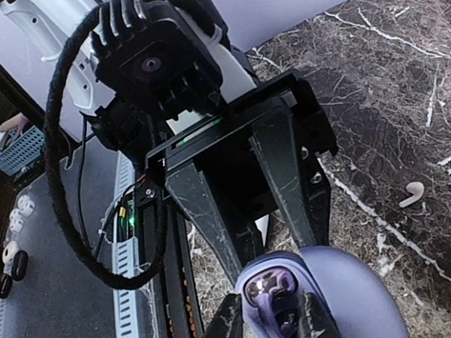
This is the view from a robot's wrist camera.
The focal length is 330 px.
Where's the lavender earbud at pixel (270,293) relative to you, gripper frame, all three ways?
0.000 m to the right, 0.002 m up and 0.004 m forward
